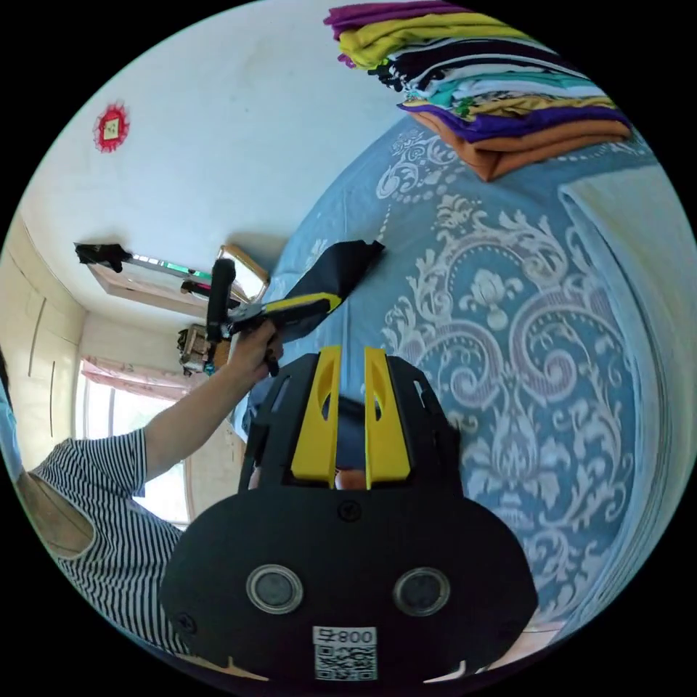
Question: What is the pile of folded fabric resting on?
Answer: A bed with a blue patterned cover

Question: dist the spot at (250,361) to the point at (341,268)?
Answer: 20.1 centimetres.

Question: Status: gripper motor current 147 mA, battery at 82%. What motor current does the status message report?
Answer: 147 mA

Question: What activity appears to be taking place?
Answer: Folding clothes with grippers

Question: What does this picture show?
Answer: A fisheye view from a black and yellow gripper shows a person in a striped top holding a similar gripper with dark fabric beside a bed with a stack of folded clothes.

